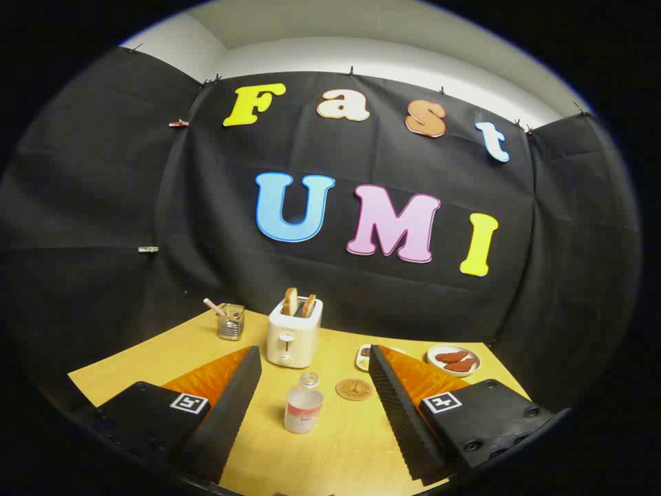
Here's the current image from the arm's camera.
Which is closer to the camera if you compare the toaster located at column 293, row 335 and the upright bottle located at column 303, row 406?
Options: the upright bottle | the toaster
the upright bottle
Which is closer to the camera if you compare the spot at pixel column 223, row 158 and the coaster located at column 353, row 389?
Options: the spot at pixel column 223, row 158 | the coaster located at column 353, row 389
the coaster located at column 353, row 389
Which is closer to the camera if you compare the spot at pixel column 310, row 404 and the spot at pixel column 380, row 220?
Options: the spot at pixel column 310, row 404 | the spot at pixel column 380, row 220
the spot at pixel column 310, row 404
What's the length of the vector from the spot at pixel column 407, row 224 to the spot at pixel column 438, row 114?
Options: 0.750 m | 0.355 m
0.750 m
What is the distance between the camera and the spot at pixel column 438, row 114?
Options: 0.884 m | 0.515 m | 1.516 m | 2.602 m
0.884 m
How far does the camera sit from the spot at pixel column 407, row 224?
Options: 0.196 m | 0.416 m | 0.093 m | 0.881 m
0.881 m
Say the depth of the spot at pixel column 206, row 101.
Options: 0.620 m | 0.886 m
0.886 m
